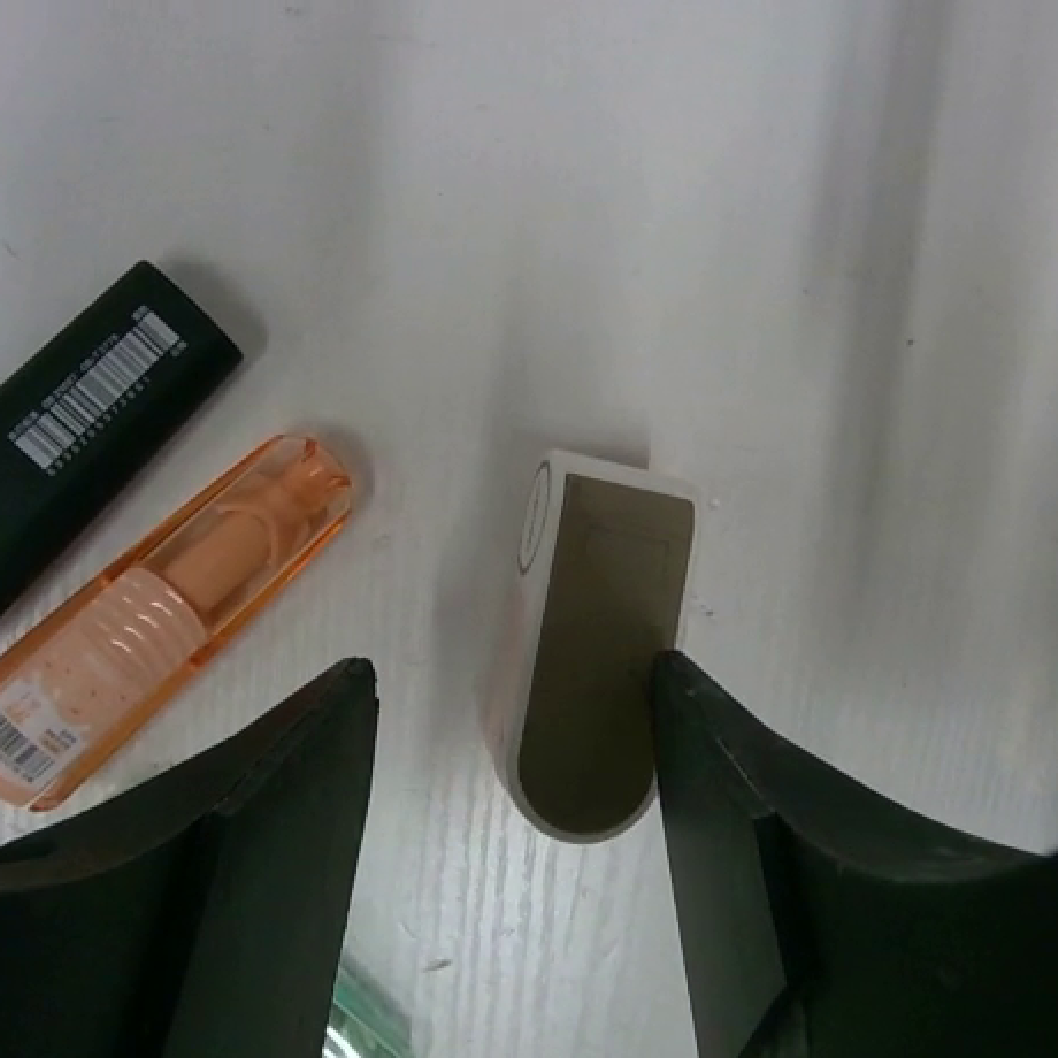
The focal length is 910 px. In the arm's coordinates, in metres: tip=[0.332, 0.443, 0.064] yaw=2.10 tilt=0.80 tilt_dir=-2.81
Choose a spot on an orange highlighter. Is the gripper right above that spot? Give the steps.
Orange highlighter: pixel (72, 691)
Going straight down, the gripper lands at: (513, 676)
Offset right in the picture ~ -0.074 m
Offset up in the picture ~ -0.004 m
Picture right, in the arm's axes = (cos(yaw), sin(yaw)) = (cos(2.10), sin(2.10)) = (-0.505, 0.863)
Picture up, in the arm's axes = (-sin(yaw), cos(yaw)) = (-0.863, -0.505)
Move = offset right * picture right + offset up * picture up = -0.074 * (-0.505, 0.863) + (-0.004) * (-0.863, -0.505) = (0.041, -0.062) m
New position = tip + move = (0.332, 0.443) + (0.041, -0.062) = (0.373, 0.381) m
Length of the move = sqrt(0.041**2 + (-0.062)**2) = 0.074 m
Lined up (within 0.02 m)? 0.074 >= 0.02, so no
